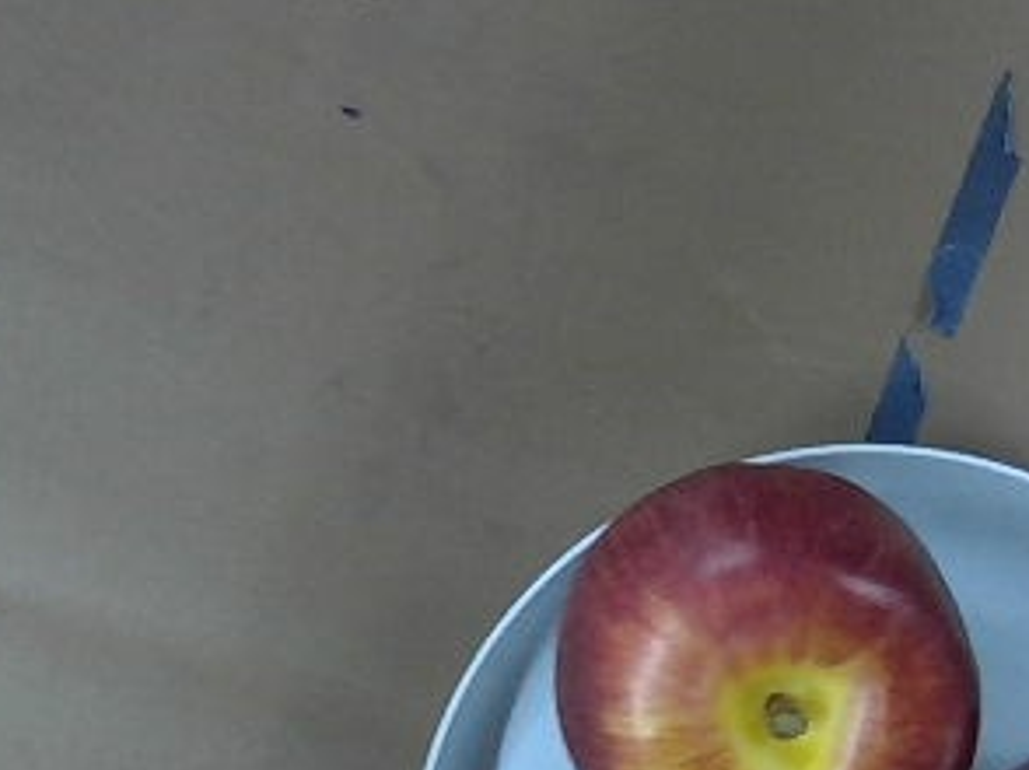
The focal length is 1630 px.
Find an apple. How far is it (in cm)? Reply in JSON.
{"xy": [764, 649], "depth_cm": 26.9}
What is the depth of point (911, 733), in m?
0.272
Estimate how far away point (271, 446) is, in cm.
33.9
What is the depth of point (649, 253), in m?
0.331
